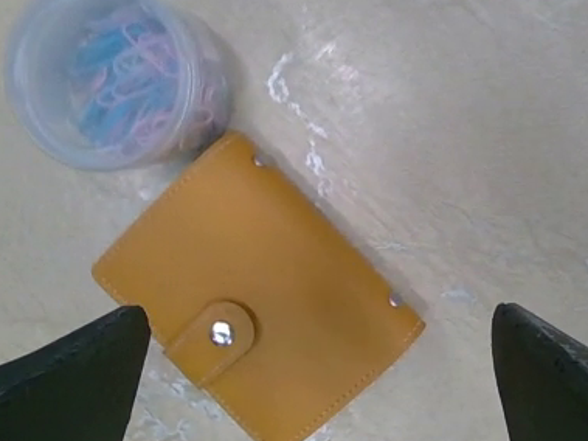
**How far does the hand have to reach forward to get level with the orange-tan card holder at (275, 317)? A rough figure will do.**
4 centimetres or so.

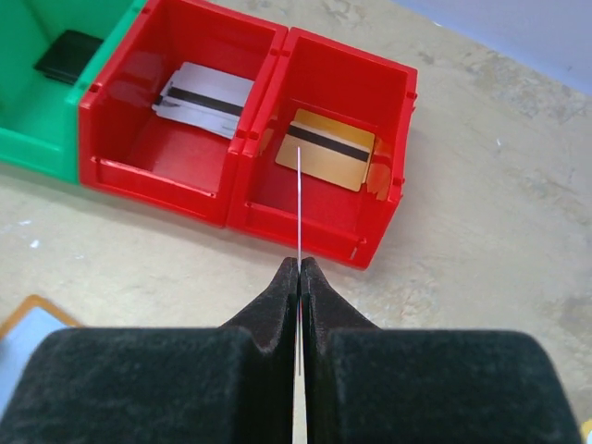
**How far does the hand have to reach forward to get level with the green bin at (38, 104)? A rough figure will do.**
22 centimetres or so.

